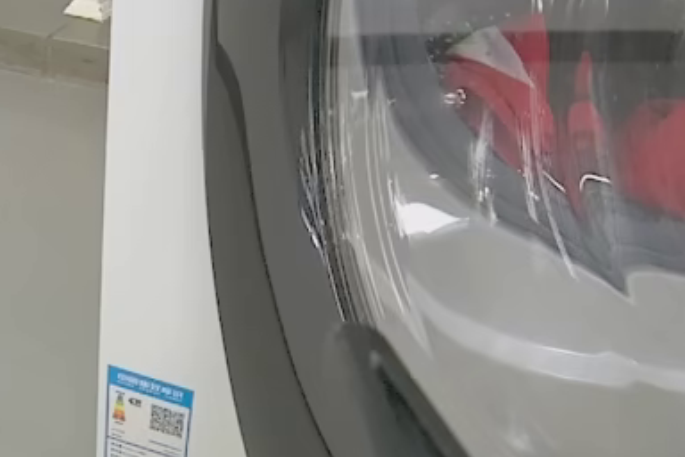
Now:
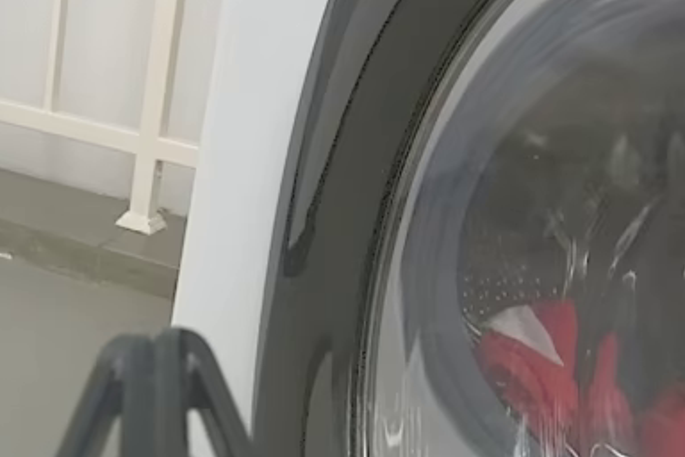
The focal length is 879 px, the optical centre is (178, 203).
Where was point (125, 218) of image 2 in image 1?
[74, 5]
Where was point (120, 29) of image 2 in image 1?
out of view
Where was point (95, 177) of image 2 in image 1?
out of view
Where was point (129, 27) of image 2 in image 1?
out of view
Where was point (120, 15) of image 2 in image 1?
out of view
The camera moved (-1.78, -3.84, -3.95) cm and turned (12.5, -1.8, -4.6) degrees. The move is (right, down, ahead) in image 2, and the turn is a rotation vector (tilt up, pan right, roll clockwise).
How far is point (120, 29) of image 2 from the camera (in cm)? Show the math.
Same point in image 1: out of view, so can't triangulate
Estimated depth ≈ 128.1 cm
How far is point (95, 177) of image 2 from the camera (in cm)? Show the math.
Same point in image 1: out of view, so can't triangulate
Estimated depth ≈ 143.9 cm
